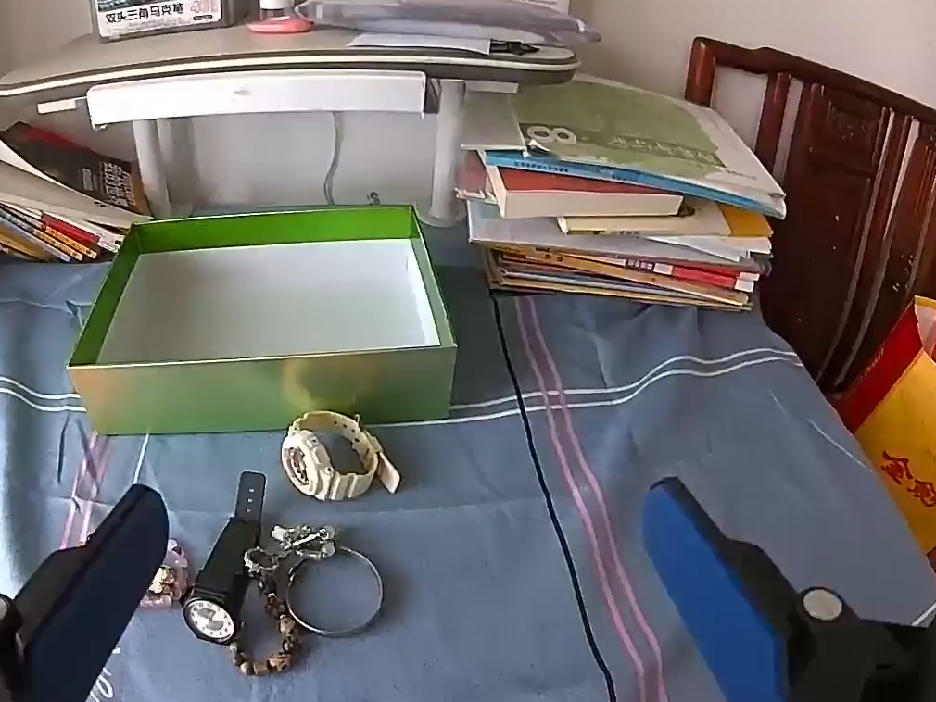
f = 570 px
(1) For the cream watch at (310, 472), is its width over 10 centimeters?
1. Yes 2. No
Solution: 2.
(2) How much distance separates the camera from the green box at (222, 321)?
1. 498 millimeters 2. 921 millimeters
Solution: 1.
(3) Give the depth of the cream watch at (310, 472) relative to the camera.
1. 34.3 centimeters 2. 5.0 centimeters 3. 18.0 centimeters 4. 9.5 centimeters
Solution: 1.
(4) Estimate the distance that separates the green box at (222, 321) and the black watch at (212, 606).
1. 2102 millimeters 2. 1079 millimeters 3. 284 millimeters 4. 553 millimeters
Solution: 3.
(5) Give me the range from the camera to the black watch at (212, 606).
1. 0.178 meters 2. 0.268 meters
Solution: 2.
